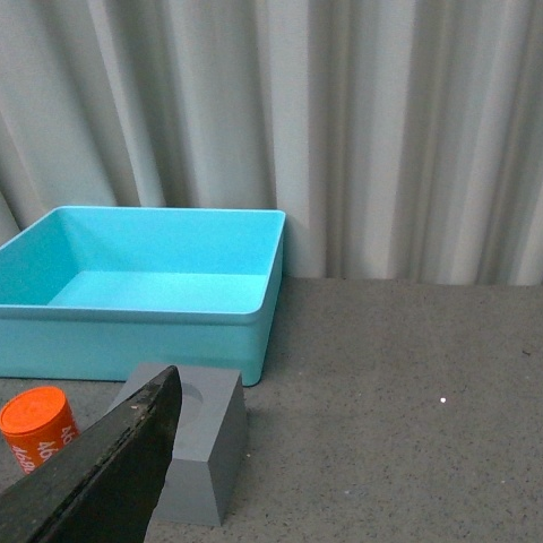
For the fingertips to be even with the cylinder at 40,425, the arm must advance 14.9 centimetres.
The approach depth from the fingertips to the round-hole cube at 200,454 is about 12.7 centimetres.
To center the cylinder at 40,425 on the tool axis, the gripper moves 21.0 centimetres left and 18.5 centimetres down.
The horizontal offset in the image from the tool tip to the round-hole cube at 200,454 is 8.9 centimetres left.
